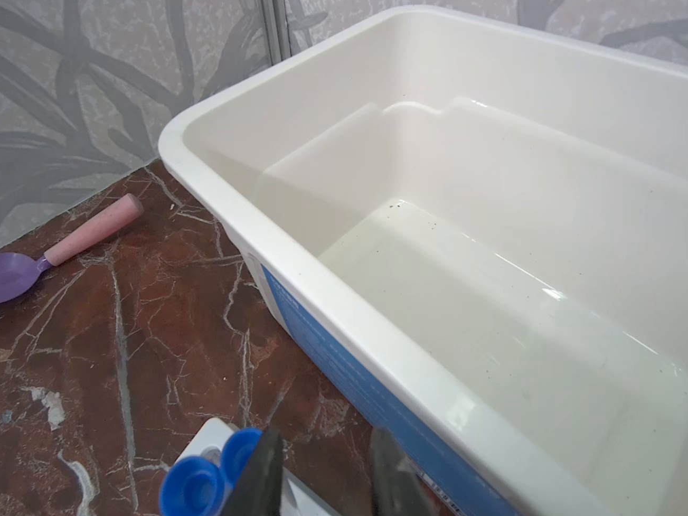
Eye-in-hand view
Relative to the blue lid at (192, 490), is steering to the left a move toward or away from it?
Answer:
toward
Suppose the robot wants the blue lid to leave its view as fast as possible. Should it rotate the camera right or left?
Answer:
right
